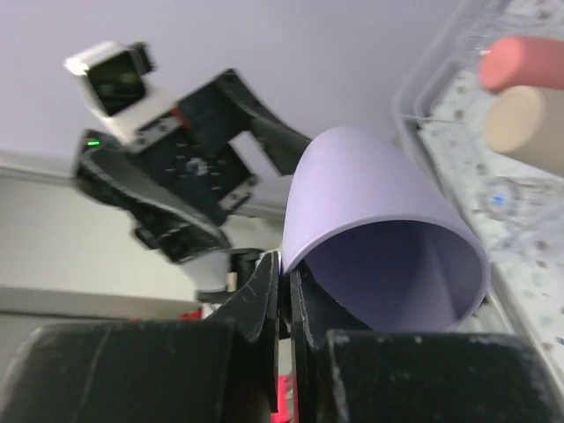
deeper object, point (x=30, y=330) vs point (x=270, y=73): point (x=30, y=330)
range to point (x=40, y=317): 222.5 centimeters
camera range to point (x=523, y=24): 48.4 centimeters
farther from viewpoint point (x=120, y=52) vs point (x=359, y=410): point (x=120, y=52)
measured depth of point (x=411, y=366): 3.1 centimeters
